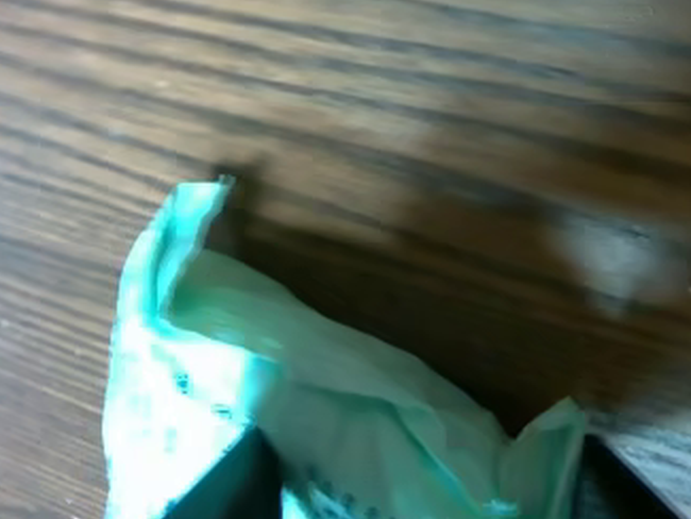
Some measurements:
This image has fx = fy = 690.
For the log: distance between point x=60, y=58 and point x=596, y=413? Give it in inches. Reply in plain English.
About 3.7 in apart.
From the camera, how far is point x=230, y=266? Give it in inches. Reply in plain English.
Depth: 4.3 in.
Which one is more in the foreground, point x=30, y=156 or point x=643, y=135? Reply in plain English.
That would be point x=643, y=135.
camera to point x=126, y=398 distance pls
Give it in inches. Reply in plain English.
It's about 4.4 in away.
